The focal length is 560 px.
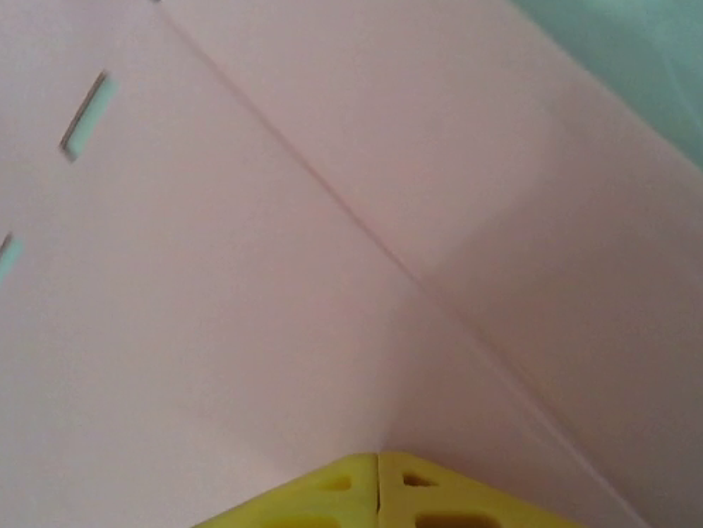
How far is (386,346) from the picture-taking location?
0.094 meters

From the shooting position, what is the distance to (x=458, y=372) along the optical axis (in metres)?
0.089

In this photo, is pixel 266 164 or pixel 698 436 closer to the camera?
pixel 698 436

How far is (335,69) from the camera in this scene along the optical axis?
0.306 ft

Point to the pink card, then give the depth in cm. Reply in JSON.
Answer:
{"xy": [277, 288], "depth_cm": 10.2}

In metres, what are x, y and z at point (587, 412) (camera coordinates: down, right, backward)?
(0.022, 0.036, -0.081)

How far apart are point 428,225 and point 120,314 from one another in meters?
0.070

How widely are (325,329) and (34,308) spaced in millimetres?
75

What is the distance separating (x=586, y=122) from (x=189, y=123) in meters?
0.070

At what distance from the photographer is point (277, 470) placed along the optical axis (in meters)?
0.106

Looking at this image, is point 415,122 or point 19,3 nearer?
point 415,122

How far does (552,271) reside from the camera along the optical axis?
0.269 ft

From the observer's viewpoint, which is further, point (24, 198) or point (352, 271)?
point (24, 198)

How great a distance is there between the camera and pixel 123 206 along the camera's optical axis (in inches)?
4.53

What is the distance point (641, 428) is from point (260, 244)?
0.069m

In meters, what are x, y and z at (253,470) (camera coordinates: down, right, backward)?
(0.040, -0.019, -0.108)

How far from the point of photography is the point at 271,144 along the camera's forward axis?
0.099m

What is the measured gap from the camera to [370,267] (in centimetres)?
9.4
